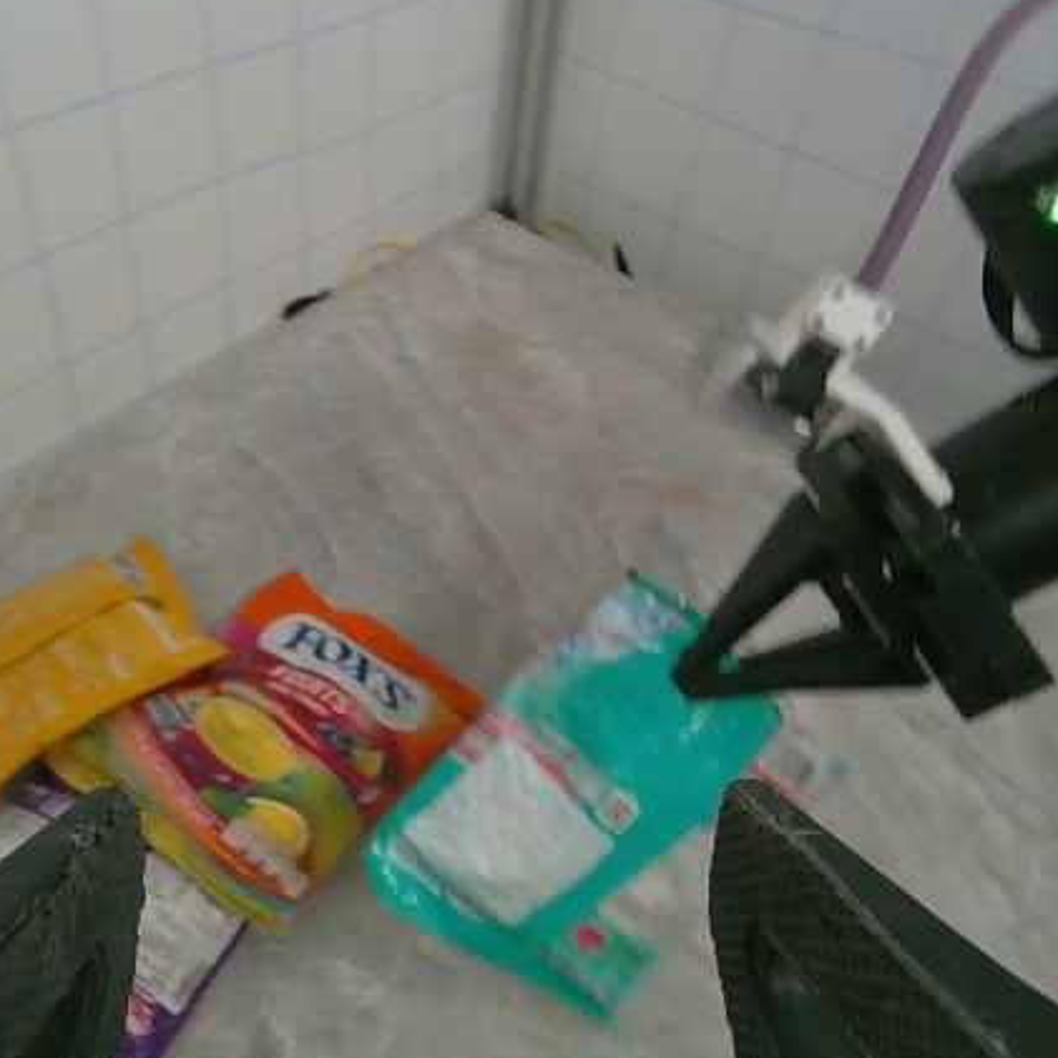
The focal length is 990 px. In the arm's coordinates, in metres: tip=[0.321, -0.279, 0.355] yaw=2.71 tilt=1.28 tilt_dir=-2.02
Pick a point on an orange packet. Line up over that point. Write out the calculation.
Orange packet: at (257, 762)
Where the gripper would land: below the image
Offset right in the image ≈ -0.059 m
Offset up in the image ≈ 0.185 m
Image right, in the arm's axes = (cos(yaw), sin(yaw)) = (cos(2.71), sin(2.71)) = (-0.908, 0.418)
Image up, in the arm's axes = (-sin(yaw), cos(yaw)) = (-0.418, -0.908)
Move = offset right × image right + offset up × image up = -0.059 × (-0.908, 0.418) + 0.185 × (-0.418, -0.908) = (-0.024, -0.193) m
New position = tip + move = (0.321, -0.279) + (-0.024, -0.193) = (0.297, -0.472) m
Length of the move = √((-0.024)² + (-0.193)²) = 0.194 m
Already lined up (within 0.02 m)? 0.194 ≥ 0.02, so no
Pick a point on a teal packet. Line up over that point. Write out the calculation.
Teal packet: at (594, 767)
Where the gripper would land: below the image
Offset right in the image ≈ 0.072 m
Offset up in the image ≈ 0.140 m
Image right, in the arm's axes = (cos(yaw), sin(yaw)) = (cos(2.71), sin(2.71)) = (-0.908, 0.418)
Image up, in the arm's axes = (-sin(yaw), cos(yaw)) = (-0.418, -0.908)
Move = offset right × image right + offset up × image up = 0.072 × (-0.908, 0.418) + 0.140 × (-0.418, -0.908) = (-0.124, -0.097) m
New position = tip + move = (0.321, -0.279) + (-0.124, -0.097) = (0.197, -0.376) m
Length of the move = √((-0.124)² + (-0.097)²) = 0.157 m
Already lined up (within 0.02 m)? 0.157 ≥ 0.02, so no
